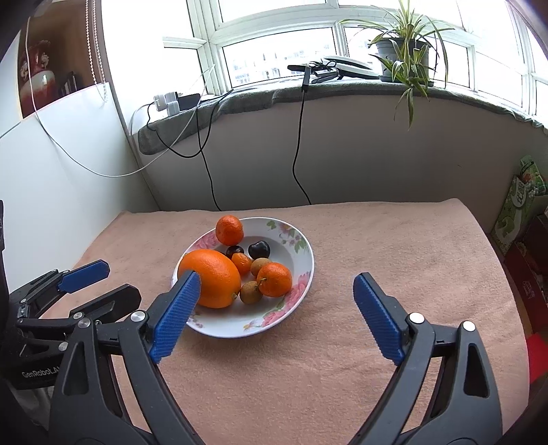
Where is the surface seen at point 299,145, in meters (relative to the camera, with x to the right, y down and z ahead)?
(0.049, -0.147, 0.421)

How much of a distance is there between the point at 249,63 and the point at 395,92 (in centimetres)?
100.8

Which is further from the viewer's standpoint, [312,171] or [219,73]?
[219,73]

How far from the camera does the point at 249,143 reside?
453 mm

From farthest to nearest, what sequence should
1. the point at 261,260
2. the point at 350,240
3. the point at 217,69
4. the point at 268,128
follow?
1. the point at 217,69
2. the point at 268,128
3. the point at 350,240
4. the point at 261,260

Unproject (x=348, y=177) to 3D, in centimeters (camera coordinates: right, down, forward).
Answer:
(16.6, -9.0, 45.6)

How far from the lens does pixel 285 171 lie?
0.48 m

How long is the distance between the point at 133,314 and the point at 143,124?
67.7 centimetres

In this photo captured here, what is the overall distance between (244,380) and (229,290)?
3.79 inches

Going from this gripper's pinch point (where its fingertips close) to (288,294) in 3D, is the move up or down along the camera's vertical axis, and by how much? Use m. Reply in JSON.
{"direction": "down", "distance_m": 0.046}

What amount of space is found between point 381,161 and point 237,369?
46.5cm

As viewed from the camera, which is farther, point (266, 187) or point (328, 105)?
point (266, 187)

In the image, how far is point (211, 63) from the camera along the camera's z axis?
93.8cm

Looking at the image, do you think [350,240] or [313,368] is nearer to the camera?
[313,368]

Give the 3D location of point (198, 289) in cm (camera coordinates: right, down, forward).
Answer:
(-4.4, 4.2, 11.0)

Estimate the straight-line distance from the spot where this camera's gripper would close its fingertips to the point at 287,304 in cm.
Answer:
8.6

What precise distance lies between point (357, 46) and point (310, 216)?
1.09 metres

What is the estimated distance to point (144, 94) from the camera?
529mm

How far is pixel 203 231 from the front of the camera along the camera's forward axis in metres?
0.36

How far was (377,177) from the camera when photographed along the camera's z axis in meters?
0.44

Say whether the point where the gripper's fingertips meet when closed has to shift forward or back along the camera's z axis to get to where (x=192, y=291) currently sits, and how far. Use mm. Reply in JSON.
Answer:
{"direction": "back", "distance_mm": 27}

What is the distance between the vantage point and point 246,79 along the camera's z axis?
106.7 centimetres

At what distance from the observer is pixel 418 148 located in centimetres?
38.1

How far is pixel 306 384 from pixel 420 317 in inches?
5.49

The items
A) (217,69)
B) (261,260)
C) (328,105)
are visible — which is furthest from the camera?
(217,69)

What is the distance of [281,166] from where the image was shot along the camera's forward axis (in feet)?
1.54

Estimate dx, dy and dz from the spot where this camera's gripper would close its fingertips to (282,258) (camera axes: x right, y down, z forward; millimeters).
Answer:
(7, 17, 135)
